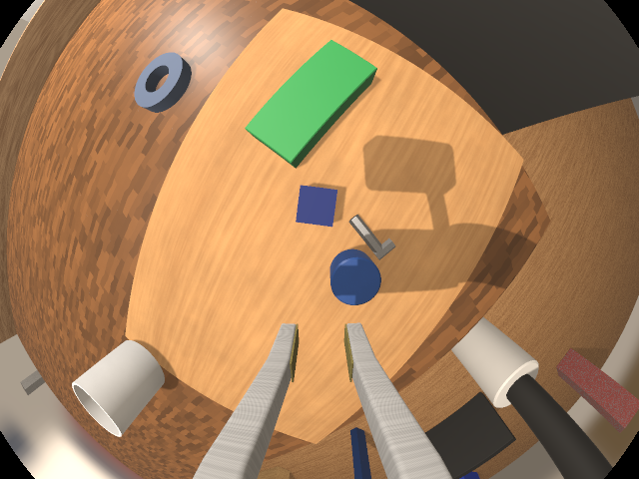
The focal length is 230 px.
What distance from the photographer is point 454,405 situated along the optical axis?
1051mm

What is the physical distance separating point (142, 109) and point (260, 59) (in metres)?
0.142

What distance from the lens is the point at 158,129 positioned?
17.7 centimetres

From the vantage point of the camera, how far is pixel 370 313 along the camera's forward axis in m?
0.198

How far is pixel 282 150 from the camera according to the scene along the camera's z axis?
0.496 feet

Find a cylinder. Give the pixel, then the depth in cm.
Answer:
[354, 277], 16.1 cm

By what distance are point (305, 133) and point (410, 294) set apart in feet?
0.529

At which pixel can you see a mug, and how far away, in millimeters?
(121, 384), 151 millimeters

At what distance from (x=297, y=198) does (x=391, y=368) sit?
0.637 ft

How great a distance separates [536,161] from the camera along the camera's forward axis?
0.807 meters

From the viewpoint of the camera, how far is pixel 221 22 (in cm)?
15.6

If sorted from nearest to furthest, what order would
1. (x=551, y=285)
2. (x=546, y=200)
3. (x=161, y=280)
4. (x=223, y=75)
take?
(x=223, y=75) → (x=161, y=280) → (x=546, y=200) → (x=551, y=285)

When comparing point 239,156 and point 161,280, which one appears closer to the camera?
point 239,156

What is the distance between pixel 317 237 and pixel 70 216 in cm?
36.2

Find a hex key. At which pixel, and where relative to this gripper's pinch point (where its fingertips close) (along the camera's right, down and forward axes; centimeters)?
(371, 238), offset (4.0, -5.0, 6.6)

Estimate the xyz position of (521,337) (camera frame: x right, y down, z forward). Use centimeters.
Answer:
(127.2, 61.9, 96.8)

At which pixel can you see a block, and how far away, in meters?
(317,206), 0.159 meters

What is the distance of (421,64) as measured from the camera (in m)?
0.162

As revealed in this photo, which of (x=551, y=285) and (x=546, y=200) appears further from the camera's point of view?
(x=551, y=285)

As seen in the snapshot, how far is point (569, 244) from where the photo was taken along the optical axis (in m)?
0.868

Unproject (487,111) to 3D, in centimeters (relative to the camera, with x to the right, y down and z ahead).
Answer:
(45.7, -34.8, 44.4)
